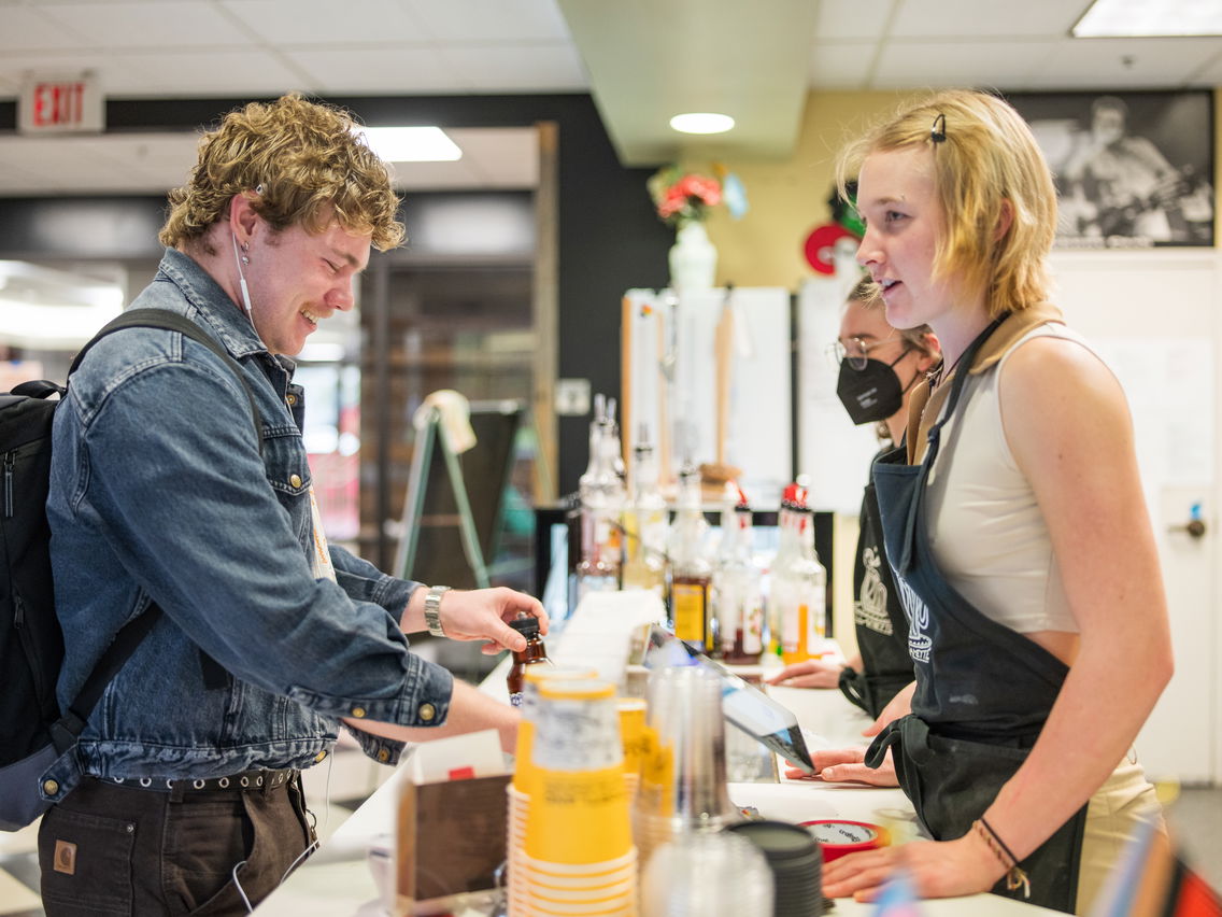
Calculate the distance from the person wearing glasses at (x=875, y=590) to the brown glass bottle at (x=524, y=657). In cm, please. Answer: 63.8 cm
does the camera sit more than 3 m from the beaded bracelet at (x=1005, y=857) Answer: No
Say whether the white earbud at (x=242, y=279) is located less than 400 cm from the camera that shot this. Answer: Yes
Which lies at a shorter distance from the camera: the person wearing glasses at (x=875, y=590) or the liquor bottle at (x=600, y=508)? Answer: The person wearing glasses
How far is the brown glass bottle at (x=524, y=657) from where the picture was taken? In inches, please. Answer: 89.0 in
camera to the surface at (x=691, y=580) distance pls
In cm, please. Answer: 298.6 cm
